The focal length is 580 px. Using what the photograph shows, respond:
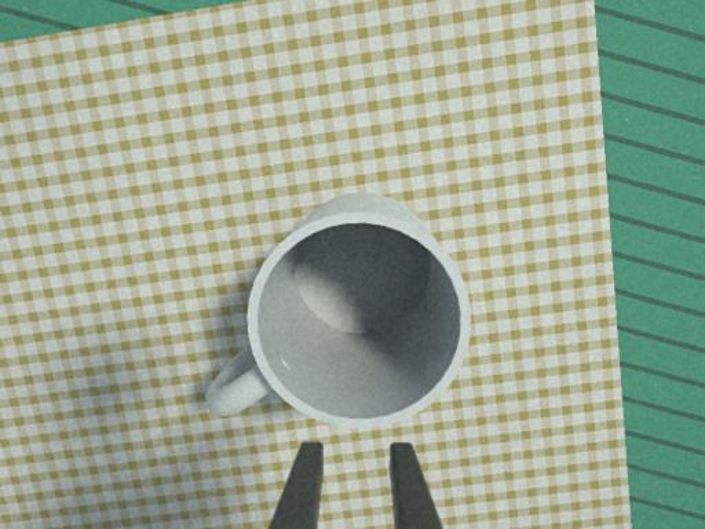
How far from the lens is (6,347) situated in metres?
0.271

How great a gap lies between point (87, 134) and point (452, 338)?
0.181 meters

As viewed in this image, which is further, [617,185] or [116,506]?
[116,506]

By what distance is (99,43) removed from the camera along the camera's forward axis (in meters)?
0.244

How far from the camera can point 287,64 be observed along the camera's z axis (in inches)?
9.60

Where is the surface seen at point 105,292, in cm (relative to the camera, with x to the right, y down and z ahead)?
(-11.3, 1.3, 26.5)

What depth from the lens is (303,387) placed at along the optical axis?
18.5 centimetres

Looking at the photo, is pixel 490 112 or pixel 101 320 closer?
pixel 490 112

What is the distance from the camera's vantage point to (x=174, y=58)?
0.245m

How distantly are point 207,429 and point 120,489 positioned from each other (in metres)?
0.055

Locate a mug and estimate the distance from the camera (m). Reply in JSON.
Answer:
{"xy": [351, 318], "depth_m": 0.259}

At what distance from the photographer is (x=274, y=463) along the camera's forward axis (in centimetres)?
27.8

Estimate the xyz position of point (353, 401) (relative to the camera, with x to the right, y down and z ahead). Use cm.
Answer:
(0.0, 4.5, 18.8)

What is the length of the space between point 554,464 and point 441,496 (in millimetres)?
56

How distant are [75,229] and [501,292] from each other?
19.4cm

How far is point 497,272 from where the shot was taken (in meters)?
0.258

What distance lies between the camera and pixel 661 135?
0.807 feet
